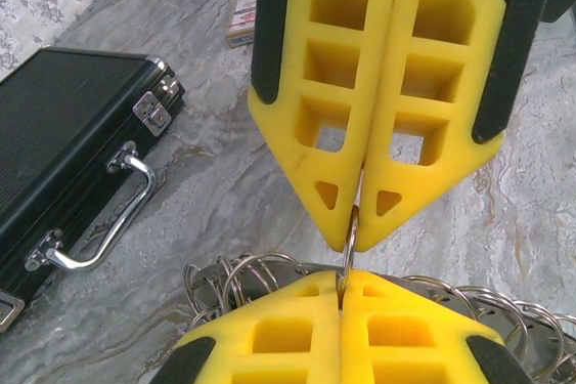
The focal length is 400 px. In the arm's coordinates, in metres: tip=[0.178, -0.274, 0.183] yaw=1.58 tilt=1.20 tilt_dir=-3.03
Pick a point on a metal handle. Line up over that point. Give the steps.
Metal handle: pixel (46, 254)
Going straight down, the gripper lands: below the picture
Offset right in the picture ≈ -0.273 m
Offset up in the picture ≈ 0.108 m
Picture right, in the arm's axes = (cos(yaw), sin(yaw)) = (cos(1.58), sin(1.58)) = (-0.009, 1.000)
Picture up, in the arm's axes = (-sin(yaw), cos(yaw)) = (-1.000, -0.009)
Move = offset right * picture right + offset up * picture up = -0.273 * (-0.009, 1.000) + 0.108 * (-1.000, -0.009) = (-0.106, -0.274) m
Goal = tip + move = (0.178, -0.274) + (-0.106, -0.274) = (0.072, -0.548) m
Distance to move = sqrt((-0.106)^2 + (-0.274)^2) = 0.294 m
Lined up before moving (within 0.02 m)? 0.294 >= 0.02, so no
